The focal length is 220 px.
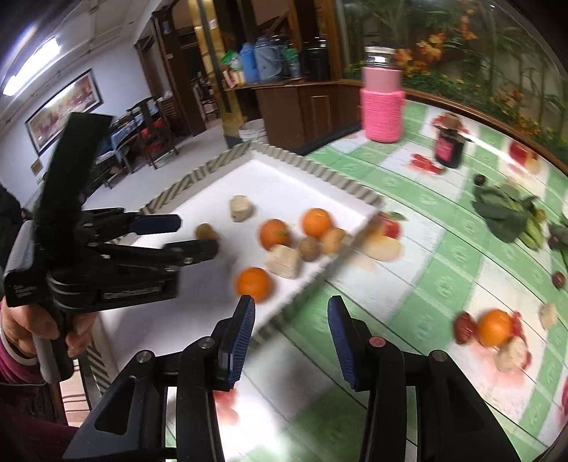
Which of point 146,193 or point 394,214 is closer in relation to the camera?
point 394,214

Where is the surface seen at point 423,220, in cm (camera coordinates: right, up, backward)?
(15.6, 2.8, -21.9)

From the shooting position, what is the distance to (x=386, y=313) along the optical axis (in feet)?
0.533

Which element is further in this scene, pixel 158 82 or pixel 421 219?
pixel 158 82

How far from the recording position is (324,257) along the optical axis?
20.2cm

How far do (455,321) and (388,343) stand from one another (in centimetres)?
12.4

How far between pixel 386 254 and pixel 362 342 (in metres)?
0.141

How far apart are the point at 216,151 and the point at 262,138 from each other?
945 millimetres

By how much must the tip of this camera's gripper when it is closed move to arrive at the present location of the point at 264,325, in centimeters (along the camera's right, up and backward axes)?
(-1.9, -2.0, -1.5)

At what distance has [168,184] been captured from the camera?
202.0cm

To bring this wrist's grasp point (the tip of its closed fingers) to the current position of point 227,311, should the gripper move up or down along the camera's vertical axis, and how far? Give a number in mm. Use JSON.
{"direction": "down", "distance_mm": 22}

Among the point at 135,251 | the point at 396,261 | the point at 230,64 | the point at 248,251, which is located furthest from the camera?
the point at 230,64

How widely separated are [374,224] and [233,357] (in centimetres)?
19.5

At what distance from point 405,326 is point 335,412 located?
0.286 feet

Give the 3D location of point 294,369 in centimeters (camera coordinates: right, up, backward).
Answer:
(0.3, -9.4, -14.6)

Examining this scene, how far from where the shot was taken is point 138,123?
2224 millimetres

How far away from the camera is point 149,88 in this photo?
294.2 cm

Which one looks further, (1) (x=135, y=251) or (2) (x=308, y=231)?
(2) (x=308, y=231)

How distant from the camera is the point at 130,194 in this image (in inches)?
84.16

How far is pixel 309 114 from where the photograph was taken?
1.228m

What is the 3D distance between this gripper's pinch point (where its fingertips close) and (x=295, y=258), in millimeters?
60

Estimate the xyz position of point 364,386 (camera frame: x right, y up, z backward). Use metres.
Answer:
(0.027, -0.050, -0.063)

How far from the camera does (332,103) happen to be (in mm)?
1150

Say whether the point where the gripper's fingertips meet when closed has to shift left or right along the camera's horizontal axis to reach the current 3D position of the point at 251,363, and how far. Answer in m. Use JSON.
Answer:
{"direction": "left", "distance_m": 0.031}

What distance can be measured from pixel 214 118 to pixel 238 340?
450.8cm

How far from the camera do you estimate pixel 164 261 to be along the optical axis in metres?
0.125

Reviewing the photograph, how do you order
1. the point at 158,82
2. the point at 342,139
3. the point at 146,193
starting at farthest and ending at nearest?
1. the point at 158,82
2. the point at 146,193
3. the point at 342,139
